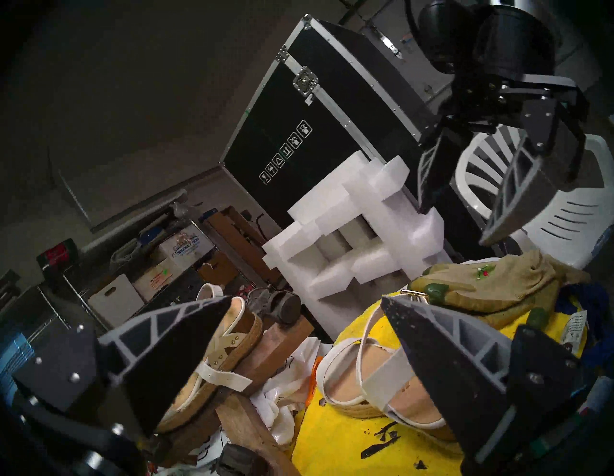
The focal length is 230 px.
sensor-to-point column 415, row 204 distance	40.9 in.
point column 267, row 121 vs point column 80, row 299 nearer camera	Point column 267, row 121.
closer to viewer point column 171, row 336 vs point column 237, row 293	Point column 171, row 336.
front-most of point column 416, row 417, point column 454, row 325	Point column 454, row 325.
